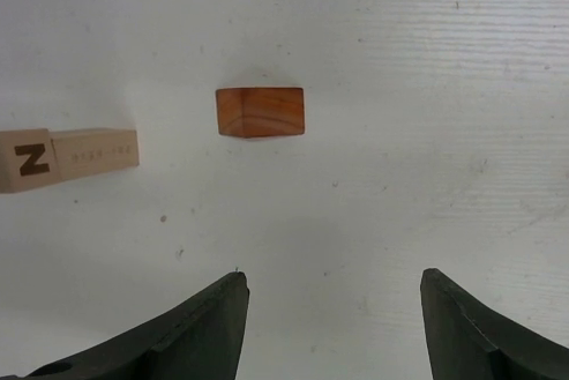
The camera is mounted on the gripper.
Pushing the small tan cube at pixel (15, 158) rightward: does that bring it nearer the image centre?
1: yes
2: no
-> 1
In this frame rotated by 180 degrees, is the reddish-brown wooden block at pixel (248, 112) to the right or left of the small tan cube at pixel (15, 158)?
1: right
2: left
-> 2
